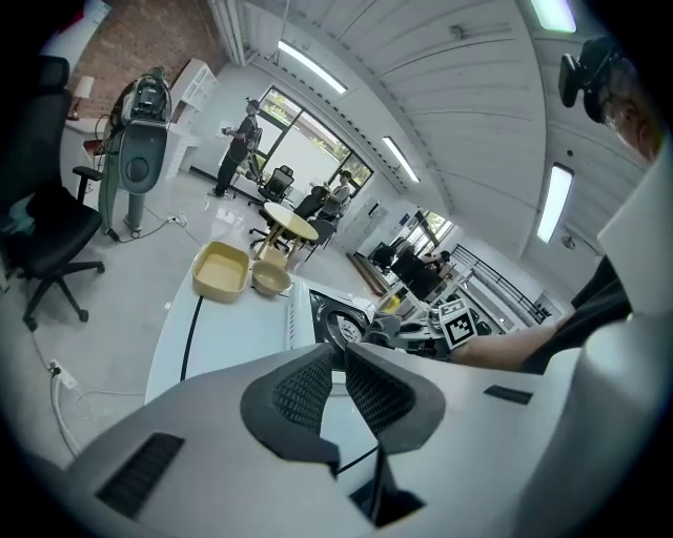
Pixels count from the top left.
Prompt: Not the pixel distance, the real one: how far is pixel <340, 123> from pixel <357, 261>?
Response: Approximately 3.90 metres.

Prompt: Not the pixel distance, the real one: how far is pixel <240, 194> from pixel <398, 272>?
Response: Approximately 3.96 metres.

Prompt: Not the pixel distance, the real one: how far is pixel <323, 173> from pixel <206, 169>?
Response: Approximately 3.04 metres.

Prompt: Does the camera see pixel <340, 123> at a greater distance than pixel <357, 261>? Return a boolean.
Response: false

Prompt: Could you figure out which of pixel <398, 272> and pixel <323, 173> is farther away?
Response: It would be pixel <323, 173>.

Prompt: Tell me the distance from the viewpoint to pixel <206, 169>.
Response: 2.76 metres from the camera.

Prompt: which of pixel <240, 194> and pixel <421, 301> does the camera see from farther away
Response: That would be pixel <240, 194>.

